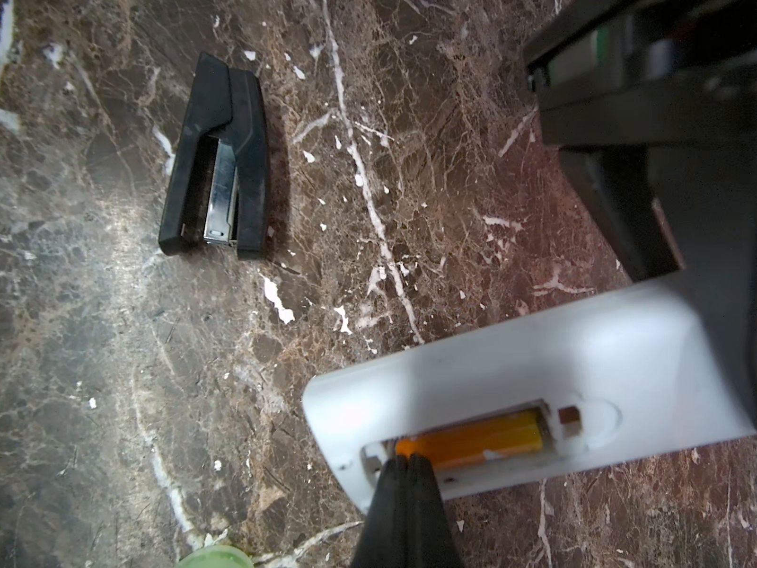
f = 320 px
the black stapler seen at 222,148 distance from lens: 17.9 centimeters
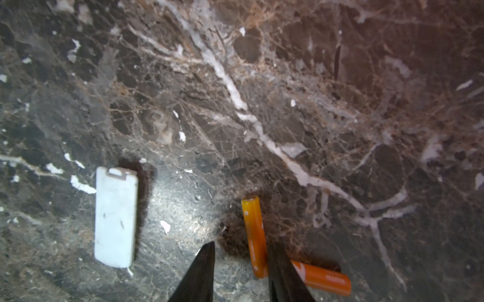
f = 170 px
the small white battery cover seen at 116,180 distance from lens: 9.7 centimeters
